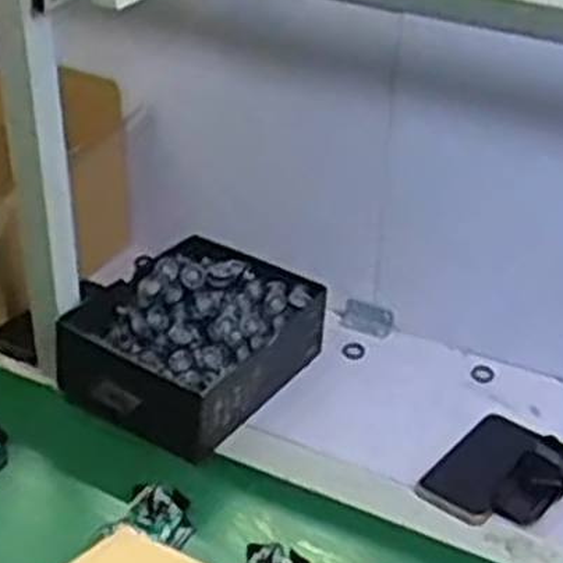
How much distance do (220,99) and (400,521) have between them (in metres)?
0.529

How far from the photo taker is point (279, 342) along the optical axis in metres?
1.071

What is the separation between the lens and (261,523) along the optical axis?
947 mm

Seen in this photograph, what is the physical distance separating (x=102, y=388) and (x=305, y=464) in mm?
212

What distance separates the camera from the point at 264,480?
1000 millimetres

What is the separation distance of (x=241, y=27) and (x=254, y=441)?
0.440 m

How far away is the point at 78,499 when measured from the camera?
38.56 inches

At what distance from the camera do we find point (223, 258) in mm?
1175

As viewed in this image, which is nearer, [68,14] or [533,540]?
[533,540]

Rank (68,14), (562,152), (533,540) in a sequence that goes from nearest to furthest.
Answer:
(533,540), (562,152), (68,14)

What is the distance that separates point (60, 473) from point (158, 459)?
9.4 cm

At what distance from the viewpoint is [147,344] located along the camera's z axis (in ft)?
3.631

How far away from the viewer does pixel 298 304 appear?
1.123 m

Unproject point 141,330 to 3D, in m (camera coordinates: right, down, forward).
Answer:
(-0.148, 0.052, 1.115)

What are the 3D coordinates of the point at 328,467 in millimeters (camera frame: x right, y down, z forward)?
(46, 182, 1025)

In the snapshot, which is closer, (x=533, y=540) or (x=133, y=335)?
(x=533, y=540)

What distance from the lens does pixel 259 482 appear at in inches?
39.29

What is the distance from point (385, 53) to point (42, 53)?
13.72 inches

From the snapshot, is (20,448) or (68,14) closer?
(20,448)

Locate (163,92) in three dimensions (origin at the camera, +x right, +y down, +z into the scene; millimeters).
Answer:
(-135, -215, 1224)

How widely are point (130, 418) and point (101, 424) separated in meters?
0.039

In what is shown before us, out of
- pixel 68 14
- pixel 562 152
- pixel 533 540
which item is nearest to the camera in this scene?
pixel 533 540

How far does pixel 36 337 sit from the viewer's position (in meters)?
1.113
